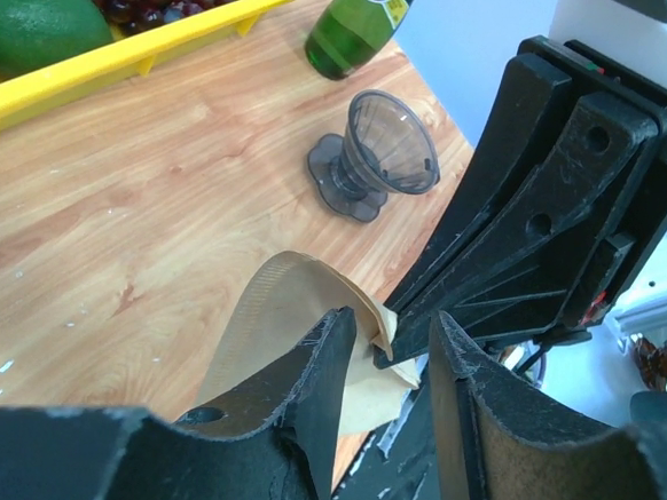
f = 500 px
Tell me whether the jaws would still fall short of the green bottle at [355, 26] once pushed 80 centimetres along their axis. No
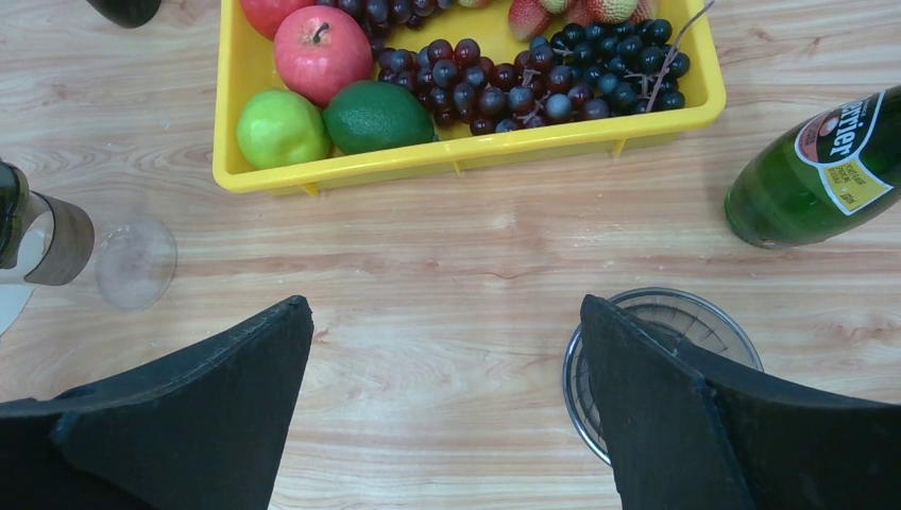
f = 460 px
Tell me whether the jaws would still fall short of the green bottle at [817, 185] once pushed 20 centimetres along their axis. No
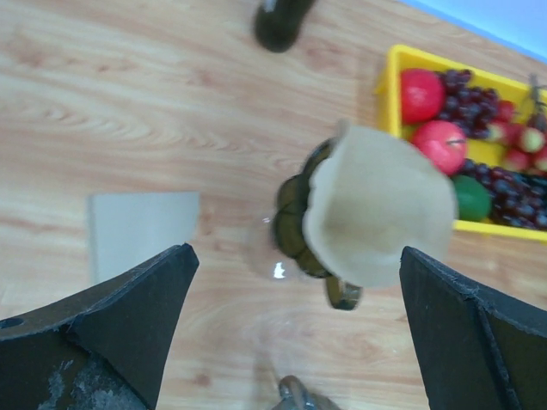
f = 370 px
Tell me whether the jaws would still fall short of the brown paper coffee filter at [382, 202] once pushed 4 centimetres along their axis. Yes
